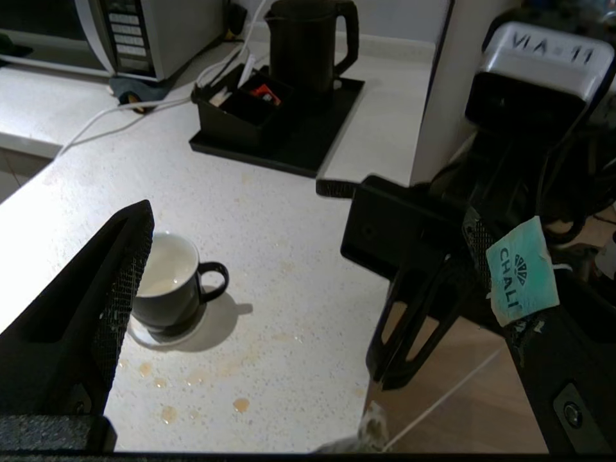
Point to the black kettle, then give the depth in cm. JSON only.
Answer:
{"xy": [306, 42], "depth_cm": 73.6}

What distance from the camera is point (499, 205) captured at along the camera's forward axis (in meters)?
0.21

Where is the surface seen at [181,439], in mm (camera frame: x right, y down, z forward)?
(-124, 203, 394)

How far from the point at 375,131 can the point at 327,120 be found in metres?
0.09

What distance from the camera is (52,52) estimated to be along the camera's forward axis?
878 millimetres

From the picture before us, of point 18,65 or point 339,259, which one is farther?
point 18,65

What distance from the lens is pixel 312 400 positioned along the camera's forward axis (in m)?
0.43

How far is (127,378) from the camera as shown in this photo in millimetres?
431

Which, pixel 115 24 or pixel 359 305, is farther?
pixel 115 24

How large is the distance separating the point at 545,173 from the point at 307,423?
0.32 m

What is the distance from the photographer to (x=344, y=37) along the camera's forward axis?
106.4 cm

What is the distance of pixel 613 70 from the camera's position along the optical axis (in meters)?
0.17

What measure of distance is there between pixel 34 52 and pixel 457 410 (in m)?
1.47

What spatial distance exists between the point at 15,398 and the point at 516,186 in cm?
22.0

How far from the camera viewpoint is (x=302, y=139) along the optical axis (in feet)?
2.50

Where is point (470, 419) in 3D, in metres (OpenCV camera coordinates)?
(0.476, 0.559, 1.264)

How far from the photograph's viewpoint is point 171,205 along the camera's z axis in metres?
0.63

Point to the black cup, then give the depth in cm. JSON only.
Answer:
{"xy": [165, 282], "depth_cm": 43.3}

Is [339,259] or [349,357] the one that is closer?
[349,357]
